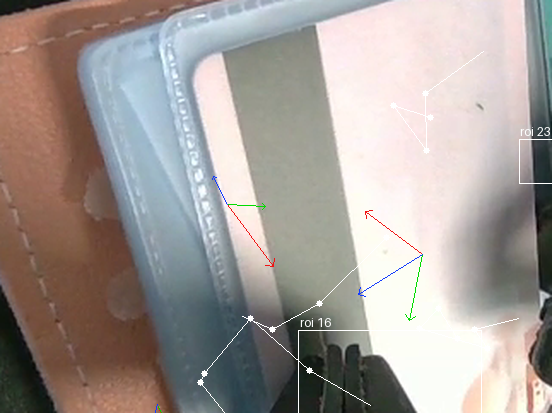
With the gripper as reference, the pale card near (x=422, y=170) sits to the right.
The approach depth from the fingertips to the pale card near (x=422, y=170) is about 1.9 cm.
